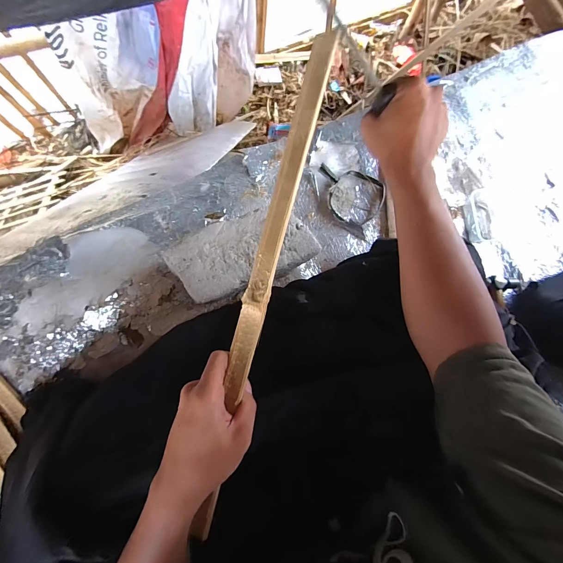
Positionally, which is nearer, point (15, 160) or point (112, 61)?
point (112, 61)

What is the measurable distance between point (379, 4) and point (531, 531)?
162.9 cm

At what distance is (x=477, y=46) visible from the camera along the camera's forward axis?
1.189m

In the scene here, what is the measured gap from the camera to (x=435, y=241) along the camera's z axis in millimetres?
324

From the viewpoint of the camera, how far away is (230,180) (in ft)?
1.967

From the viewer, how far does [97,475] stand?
0.316 metres

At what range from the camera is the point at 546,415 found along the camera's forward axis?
237 millimetres

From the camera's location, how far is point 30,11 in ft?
1.998

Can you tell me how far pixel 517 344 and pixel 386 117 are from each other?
0.332 metres

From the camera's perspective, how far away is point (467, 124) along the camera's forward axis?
645 mm

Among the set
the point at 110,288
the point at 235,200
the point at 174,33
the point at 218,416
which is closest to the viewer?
the point at 218,416

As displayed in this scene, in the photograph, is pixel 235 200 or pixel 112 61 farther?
pixel 112 61

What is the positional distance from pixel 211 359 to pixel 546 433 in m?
0.282

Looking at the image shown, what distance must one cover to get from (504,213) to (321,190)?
1.255 ft

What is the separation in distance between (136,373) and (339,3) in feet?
4.951

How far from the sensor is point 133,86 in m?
0.880

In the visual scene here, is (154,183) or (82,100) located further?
(82,100)

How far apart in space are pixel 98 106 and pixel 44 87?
0.341 metres

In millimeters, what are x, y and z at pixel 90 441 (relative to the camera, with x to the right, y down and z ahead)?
(-222, 186, 344)

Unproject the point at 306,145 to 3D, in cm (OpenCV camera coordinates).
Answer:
(2.5, -13.6, 29.5)

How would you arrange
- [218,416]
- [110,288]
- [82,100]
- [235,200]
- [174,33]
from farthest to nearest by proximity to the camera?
[82,100]
[174,33]
[235,200]
[110,288]
[218,416]

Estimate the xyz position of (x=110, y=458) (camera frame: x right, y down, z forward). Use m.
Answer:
(-0.193, 0.200, 0.332)

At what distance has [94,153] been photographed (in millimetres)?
1117
